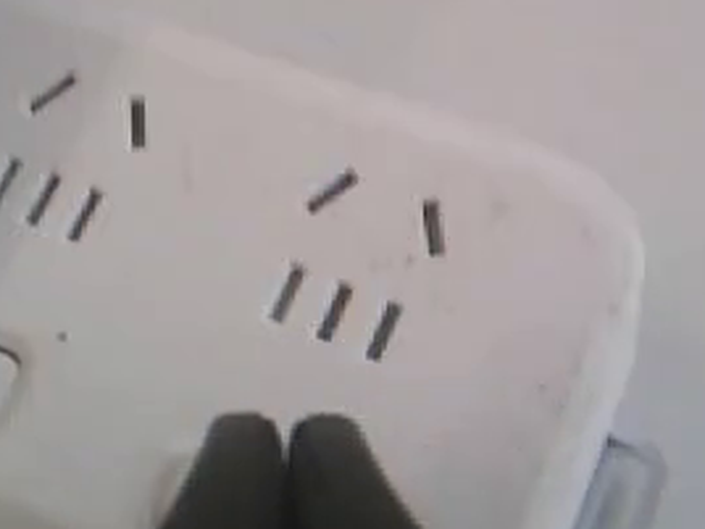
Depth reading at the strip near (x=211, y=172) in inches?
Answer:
5.9 inches.
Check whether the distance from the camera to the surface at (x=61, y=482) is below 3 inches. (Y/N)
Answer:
N.
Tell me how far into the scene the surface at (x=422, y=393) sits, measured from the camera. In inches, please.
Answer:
5.3 inches.
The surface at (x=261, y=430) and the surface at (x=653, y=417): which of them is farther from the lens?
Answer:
The surface at (x=653, y=417).
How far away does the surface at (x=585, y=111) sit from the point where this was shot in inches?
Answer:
7.6 inches.
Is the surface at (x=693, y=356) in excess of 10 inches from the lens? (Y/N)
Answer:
N.
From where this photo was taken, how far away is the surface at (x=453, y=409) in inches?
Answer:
5.3 inches.
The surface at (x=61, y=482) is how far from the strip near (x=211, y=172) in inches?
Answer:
1.5 inches.
